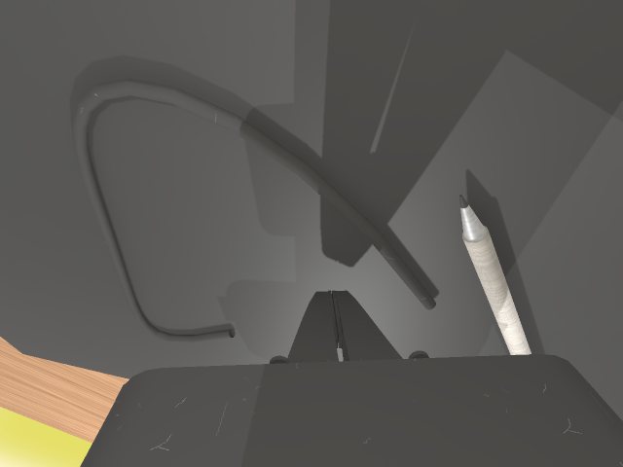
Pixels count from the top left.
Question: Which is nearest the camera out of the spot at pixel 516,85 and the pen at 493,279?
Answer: The spot at pixel 516,85.

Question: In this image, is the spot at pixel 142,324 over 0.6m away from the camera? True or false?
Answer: False.

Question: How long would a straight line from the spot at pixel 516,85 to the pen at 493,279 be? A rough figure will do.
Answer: 0.06m.

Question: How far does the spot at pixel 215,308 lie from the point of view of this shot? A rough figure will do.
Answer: 0.20m.

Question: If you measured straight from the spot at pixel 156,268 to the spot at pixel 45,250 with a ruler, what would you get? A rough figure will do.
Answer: 0.06m.

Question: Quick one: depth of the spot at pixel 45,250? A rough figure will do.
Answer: 0.20m.

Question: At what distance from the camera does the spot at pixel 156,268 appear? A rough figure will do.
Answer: 0.18m.

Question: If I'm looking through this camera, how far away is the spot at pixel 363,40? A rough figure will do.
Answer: 0.09m.

